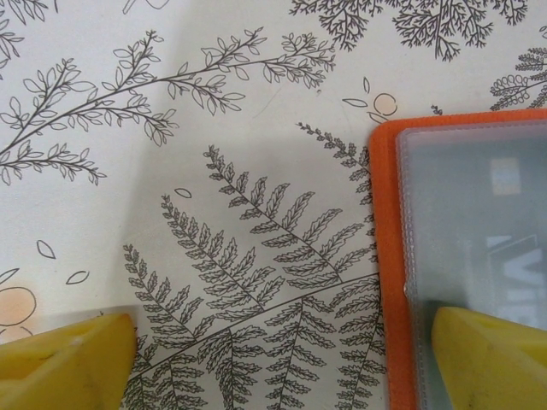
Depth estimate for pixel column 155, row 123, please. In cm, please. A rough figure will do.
10 cm
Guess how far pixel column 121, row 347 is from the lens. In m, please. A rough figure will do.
0.09 m
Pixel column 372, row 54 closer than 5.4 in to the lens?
yes
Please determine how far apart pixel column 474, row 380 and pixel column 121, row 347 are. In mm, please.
87 mm
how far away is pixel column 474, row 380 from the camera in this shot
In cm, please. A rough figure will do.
7 cm
